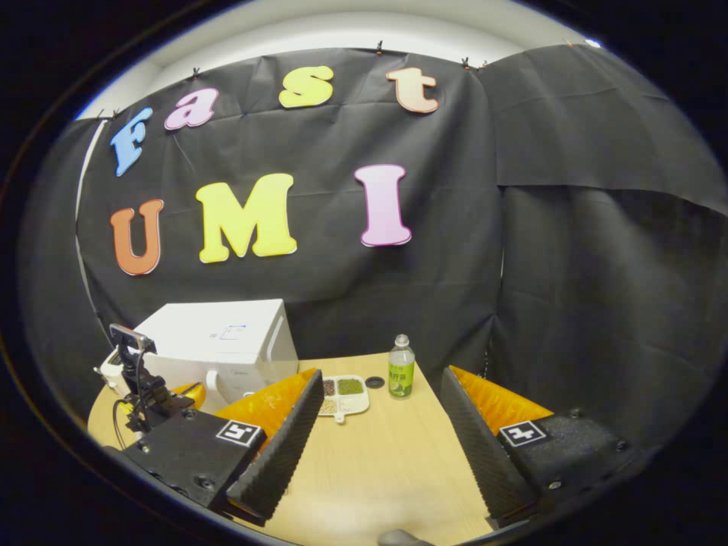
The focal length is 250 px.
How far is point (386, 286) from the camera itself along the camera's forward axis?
85.3cm

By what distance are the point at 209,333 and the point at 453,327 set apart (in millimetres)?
851

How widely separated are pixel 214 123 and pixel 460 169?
94.5cm

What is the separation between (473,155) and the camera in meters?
0.739

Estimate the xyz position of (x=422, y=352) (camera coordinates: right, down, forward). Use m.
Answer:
(0.237, 0.370, 0.930)

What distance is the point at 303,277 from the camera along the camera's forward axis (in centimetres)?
81.8

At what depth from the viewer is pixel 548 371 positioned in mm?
593

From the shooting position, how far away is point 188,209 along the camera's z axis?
2.179 feet

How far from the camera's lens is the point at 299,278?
81.8 centimetres

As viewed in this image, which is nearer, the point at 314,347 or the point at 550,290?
the point at 550,290

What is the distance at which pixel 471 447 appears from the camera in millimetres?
72

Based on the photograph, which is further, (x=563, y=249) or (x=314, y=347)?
(x=314, y=347)

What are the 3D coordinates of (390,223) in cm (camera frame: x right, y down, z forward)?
(8.7, -19.1, 80.1)

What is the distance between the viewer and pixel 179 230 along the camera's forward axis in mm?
674

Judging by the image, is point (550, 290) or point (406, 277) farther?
point (406, 277)

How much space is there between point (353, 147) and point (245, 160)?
1.254 ft

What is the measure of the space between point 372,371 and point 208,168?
95.7 cm

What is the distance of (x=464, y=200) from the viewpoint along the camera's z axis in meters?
0.789

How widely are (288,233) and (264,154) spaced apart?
0.345 meters

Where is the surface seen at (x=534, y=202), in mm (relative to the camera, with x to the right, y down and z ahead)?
(561, -274, 629)

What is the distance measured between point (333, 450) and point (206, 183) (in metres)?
0.973
